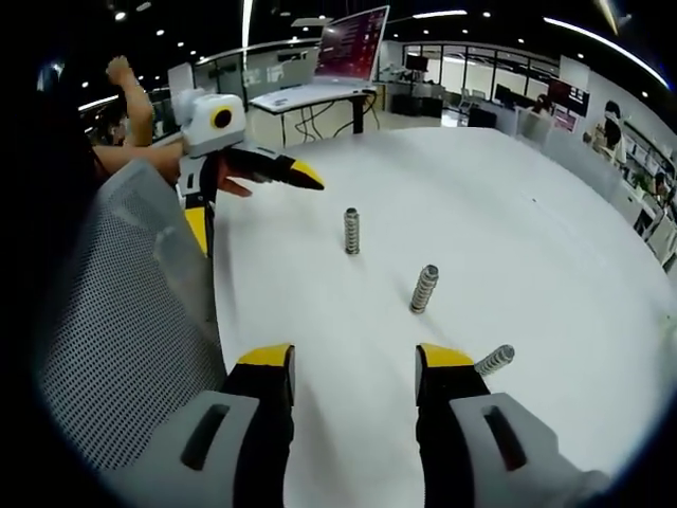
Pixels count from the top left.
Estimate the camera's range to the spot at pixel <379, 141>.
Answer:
Around 57.9 centimeters.
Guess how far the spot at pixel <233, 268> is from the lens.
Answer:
25.7 centimeters from the camera.
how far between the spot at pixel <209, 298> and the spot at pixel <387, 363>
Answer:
Best guess: 22.7 centimeters.
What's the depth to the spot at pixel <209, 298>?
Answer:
Depth: 24.6 centimeters.
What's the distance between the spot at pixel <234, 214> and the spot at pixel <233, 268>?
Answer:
I'd say 12.9 centimeters.
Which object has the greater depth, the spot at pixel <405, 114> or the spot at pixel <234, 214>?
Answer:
The spot at pixel <405, 114>, by depth.
